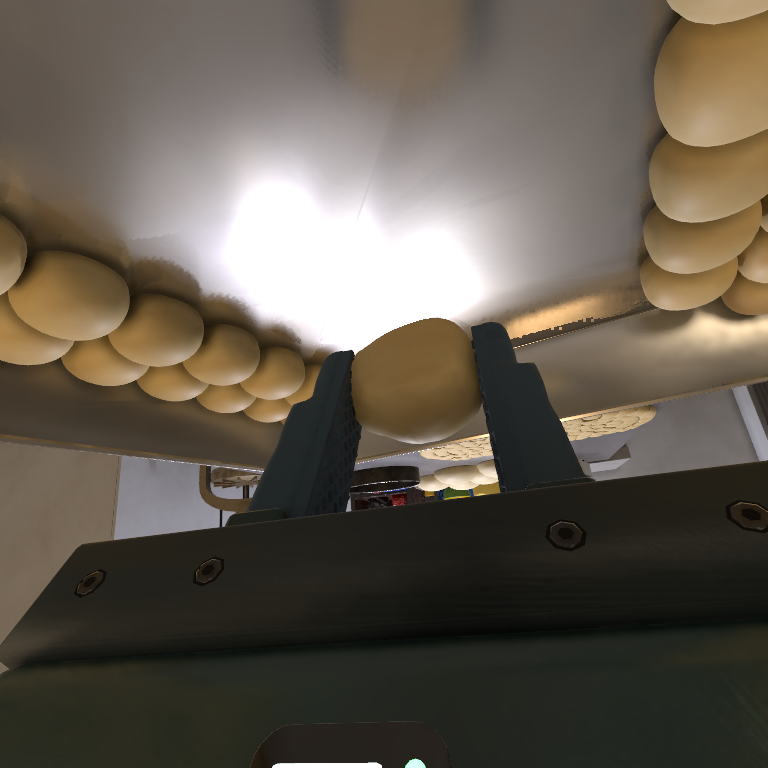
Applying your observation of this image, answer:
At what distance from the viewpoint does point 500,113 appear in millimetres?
145

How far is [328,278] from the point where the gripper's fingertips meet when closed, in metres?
0.094

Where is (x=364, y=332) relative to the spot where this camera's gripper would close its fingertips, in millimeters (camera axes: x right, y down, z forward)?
(-24, -26, 134)

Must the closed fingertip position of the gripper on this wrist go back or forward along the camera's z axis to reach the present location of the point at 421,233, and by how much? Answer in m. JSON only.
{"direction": "forward", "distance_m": 0.047}

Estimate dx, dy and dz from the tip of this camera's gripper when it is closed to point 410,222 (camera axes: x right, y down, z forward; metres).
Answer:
(0.000, -0.062, 0.039)

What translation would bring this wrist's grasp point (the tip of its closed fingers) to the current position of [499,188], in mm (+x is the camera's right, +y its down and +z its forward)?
(35, -71, 25)

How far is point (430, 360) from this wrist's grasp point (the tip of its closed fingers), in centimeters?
2.2

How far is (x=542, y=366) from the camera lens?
1.053ft

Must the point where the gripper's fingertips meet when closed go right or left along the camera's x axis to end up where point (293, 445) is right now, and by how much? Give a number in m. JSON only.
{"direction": "left", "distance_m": 0.034}

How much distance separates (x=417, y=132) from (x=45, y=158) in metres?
0.122

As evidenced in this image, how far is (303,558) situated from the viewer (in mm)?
63

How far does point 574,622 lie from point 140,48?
0.516 ft

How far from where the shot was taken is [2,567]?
1.794m

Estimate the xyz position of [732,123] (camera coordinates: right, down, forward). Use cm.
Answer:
(9.5, -7.1, 12.1)

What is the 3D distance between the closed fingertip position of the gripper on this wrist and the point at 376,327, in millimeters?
133

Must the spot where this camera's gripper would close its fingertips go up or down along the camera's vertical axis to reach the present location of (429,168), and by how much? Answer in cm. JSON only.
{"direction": "up", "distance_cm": 7.2}

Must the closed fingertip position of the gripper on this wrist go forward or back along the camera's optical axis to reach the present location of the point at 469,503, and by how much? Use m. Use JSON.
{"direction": "back", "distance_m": 0.088}

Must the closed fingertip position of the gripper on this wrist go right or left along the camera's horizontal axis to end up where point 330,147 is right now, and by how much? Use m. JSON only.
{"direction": "left", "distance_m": 0.029}

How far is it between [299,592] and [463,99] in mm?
147

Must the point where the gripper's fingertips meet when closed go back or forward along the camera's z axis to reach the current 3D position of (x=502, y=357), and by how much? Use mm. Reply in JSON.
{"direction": "back", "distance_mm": 31}
